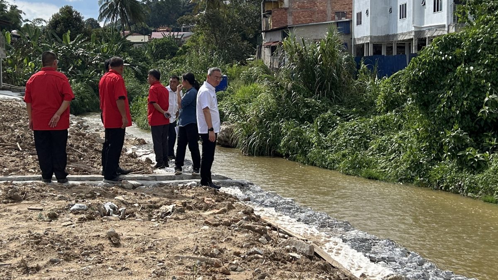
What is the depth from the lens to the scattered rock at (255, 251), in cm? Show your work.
Edges: (247, 252), (263, 252)
Real span across the line of sight ≈ 16.1 cm
Apparent span = 263 - 247 = 16 px
Focal length ≈ 550 px
Distance from the camera = focal length × real span / apparent span = 550 × 16.1 / 16 = 553.4 cm
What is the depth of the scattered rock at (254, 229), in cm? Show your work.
Edges: (242, 224), (267, 233)
Real span across the line of sight ≈ 29.7 cm
Apparent span = √((267 - 242)² + (233 - 224)²) = 27 px
Distance from the camera = focal length × real span / apparent span = 550 × 29.7 / 27 = 605.0 cm
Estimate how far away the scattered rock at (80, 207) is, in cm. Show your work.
Edges: (70, 208), (88, 208)
Real span across the line of sight ≈ 21.8 cm
Apparent span = 88 - 70 = 18 px
Distance from the camera = focal length × real span / apparent span = 550 × 21.8 / 18 = 666.1 cm
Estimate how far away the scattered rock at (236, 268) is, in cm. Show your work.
Edges: (228, 268), (245, 269)
Real span across the line of sight ≈ 14.6 cm
Apparent span = √((245 - 228)² + (269 - 268)²) = 17 px
Distance from the camera = focal length × real span / apparent span = 550 × 14.6 / 17 = 472.4 cm
